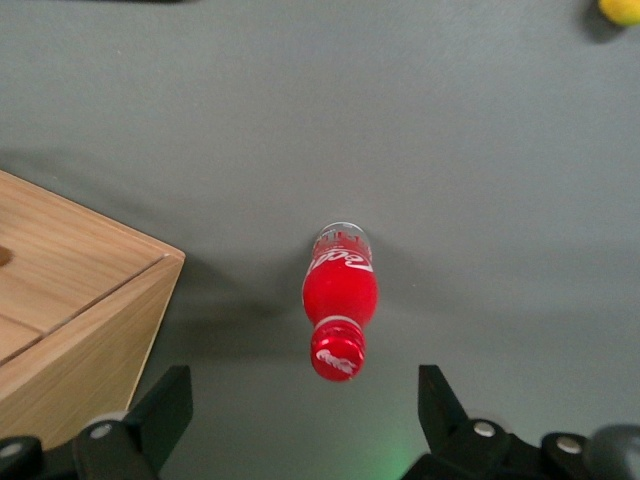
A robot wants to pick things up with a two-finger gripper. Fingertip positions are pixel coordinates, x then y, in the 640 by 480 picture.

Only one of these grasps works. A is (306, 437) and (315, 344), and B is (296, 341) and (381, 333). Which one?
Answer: B

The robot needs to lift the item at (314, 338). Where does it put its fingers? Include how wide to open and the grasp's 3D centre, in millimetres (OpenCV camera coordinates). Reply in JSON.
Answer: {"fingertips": [[293, 330], [382, 329]], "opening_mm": 49, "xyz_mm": [7, 50, 216]}

